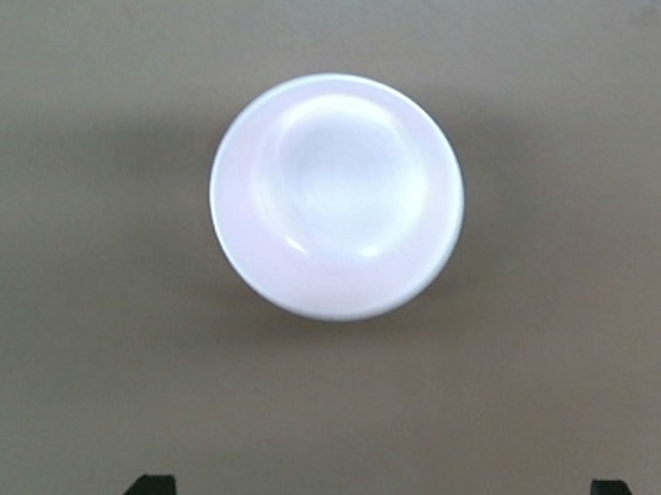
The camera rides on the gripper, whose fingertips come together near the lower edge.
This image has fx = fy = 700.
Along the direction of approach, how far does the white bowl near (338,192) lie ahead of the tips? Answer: 22.3 centimetres
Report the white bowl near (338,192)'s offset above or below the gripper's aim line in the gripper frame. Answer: Up by 6.2 centimetres
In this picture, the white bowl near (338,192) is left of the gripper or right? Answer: Left
